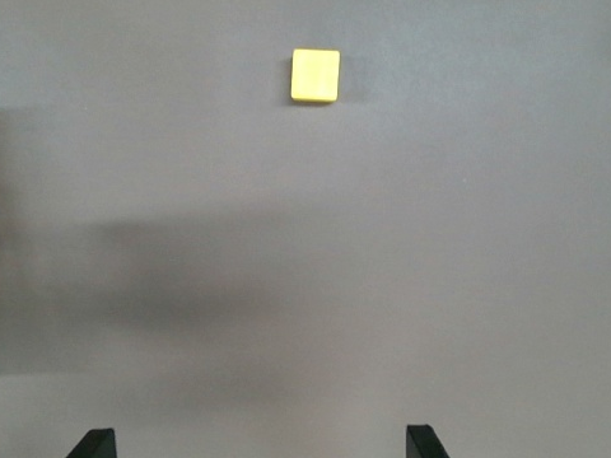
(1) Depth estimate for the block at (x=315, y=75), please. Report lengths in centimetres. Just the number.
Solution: 53.5
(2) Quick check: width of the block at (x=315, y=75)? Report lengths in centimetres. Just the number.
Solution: 5.3
